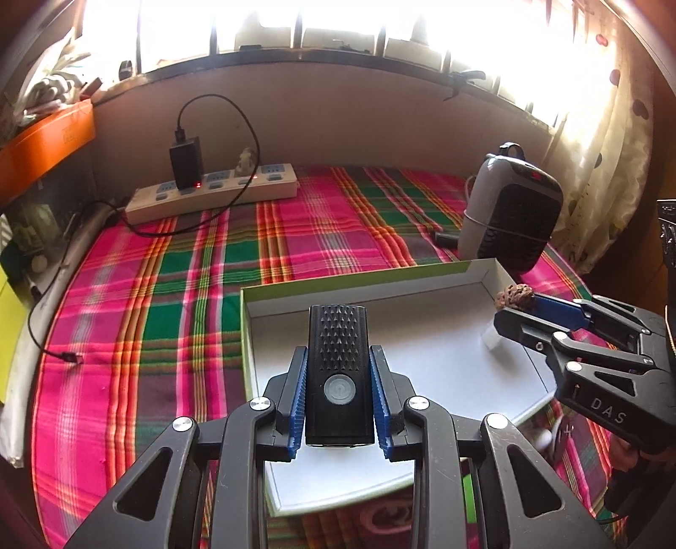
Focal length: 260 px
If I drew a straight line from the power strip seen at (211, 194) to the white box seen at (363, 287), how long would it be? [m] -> Roughly 0.24 m in a straight line.
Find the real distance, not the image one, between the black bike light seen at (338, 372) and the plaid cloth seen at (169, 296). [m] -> About 0.19 m apart.
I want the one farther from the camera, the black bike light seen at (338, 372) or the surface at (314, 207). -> The surface at (314, 207) is further away.
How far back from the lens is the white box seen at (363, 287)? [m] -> Somewhere near 0.21 m.
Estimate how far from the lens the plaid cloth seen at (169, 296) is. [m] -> Estimated at 0.21 m.
